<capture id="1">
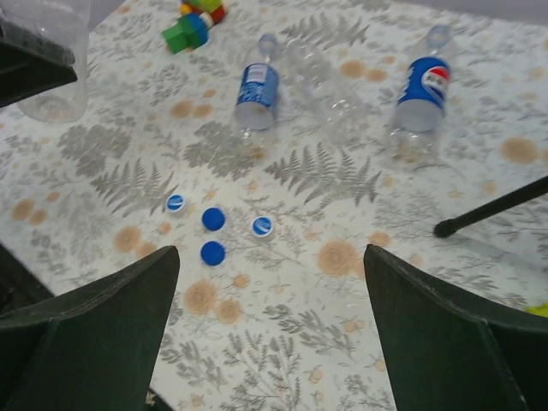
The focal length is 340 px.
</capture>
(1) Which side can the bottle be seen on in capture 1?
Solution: right
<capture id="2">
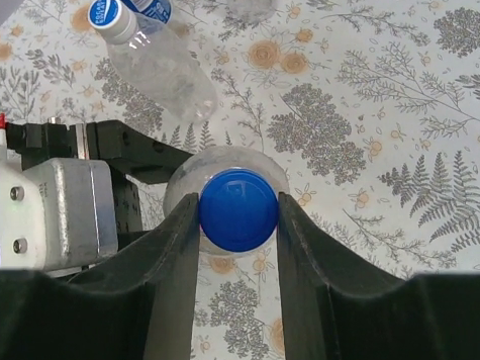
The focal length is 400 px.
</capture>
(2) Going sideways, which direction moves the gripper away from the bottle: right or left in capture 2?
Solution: right
